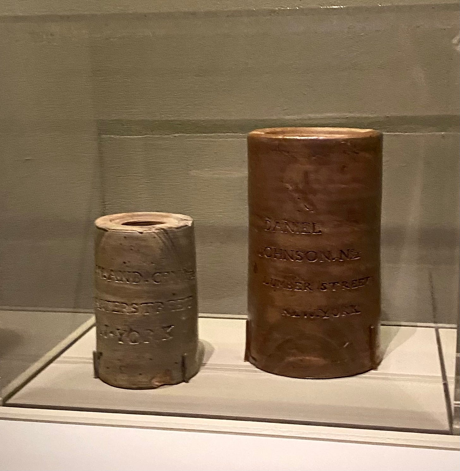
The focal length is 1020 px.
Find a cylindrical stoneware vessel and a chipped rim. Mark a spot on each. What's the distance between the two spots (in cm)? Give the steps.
Cylindrical stoneware vessel: at (315, 250), depth: about 89.4 cm
Chipped rim: at (142, 222), depth: about 94.2 cm
Difference across the image: about 15.8 cm
Depth difference = 94.2 - 89.4 = 4.8 cm
Distance = sqrt(difference across the image^2 + depth difference^2) = sqrt(15.8^2 + 4.8^2) = 16.5 cm
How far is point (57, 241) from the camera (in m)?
1.030
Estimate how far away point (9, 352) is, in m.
0.915
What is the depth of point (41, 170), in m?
0.989
